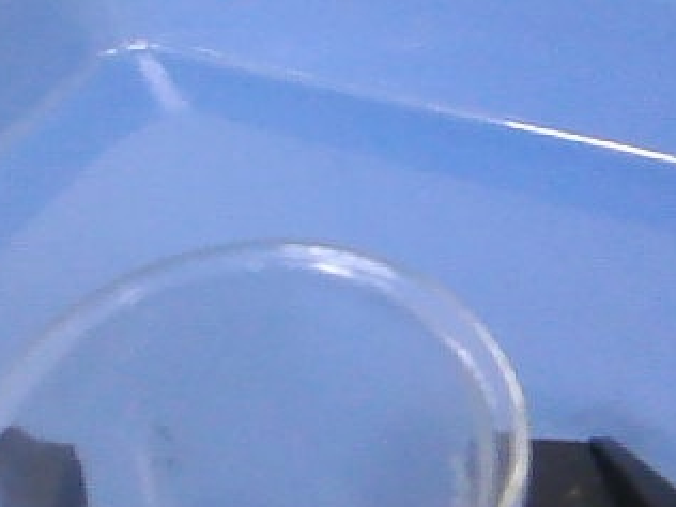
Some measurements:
- what is distance between the surface at 529,461 and the surface at 450,202
- Around 4.3 inches.
- what is distance between the surface at 373,125 and the surface at 642,371
- Around 3.1 inches.
- what is distance between the surface at 499,413 and the surface at 326,56
- Around 5.2 inches.
- How far away from the viewer does the surface at 373,125 sit?
- Around 8.7 inches.
- How much more remote from the camera is the surface at 326,56 than the surface at 499,413?
- Around 4.7 inches.
